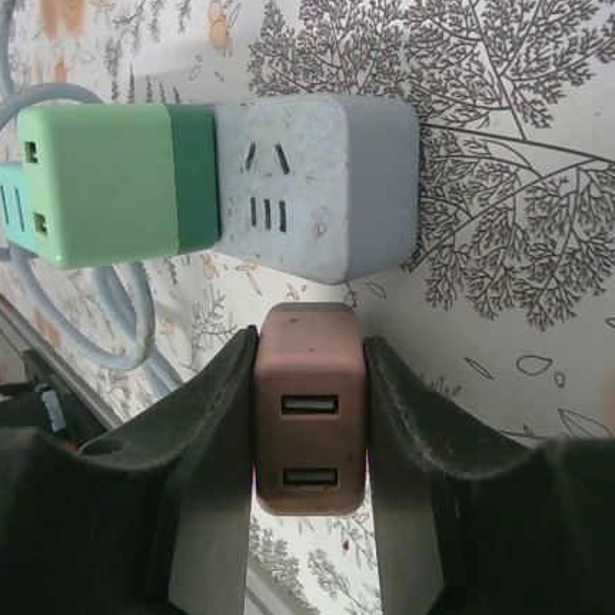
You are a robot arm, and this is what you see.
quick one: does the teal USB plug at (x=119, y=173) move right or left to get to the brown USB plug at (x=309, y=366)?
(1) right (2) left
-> (1) right
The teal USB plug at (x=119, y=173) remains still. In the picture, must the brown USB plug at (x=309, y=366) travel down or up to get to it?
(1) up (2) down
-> (1) up
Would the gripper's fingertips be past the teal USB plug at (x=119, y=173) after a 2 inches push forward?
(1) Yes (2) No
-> (1) Yes
